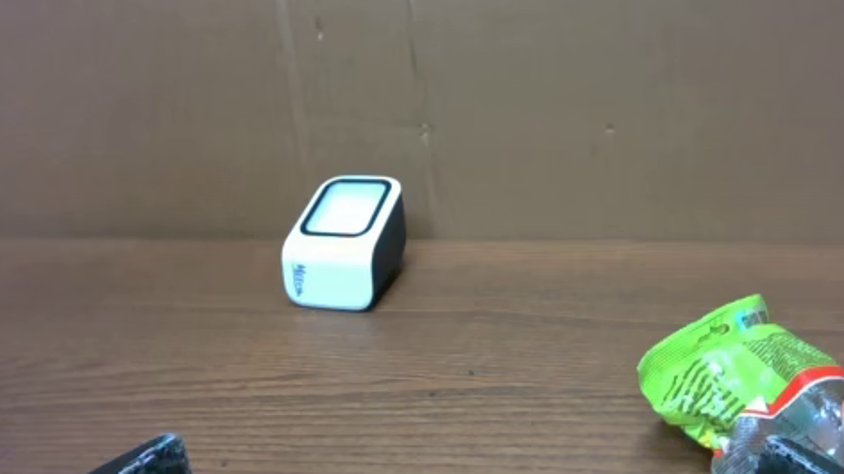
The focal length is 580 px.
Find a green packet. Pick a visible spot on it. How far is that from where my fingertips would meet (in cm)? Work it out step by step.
Where the fingertips would meet: at (467, 468), depth ≈ 9.5 cm
Green packet: at (726, 363), depth ≈ 34.1 cm
Forward = object depth - fingertip depth = 34.1 - 9.5 = 24.6 cm
Right of the fingertips ≈ 15.3 cm
Down from the fingertips ≈ 3.0 cm
Distance = √(forward² + right² + down²) = √(24.6² + 15.3² + 3.0²) = 29.1 cm
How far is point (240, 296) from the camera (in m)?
0.569
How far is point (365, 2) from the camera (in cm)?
57.5
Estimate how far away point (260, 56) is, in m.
0.620
